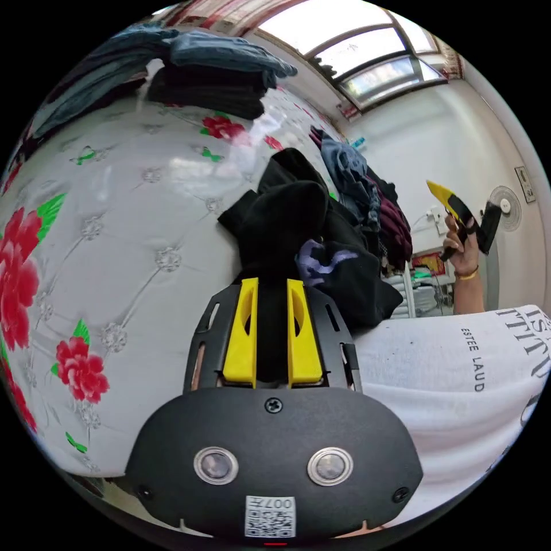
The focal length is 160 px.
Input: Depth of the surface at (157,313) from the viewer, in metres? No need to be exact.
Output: 0.19 m
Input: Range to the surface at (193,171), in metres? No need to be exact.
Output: 0.26 m
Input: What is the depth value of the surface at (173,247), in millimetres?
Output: 220 mm
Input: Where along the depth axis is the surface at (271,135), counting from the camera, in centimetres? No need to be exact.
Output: 49 cm
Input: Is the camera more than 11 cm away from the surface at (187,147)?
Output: Yes
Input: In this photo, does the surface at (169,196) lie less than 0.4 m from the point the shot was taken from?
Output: Yes
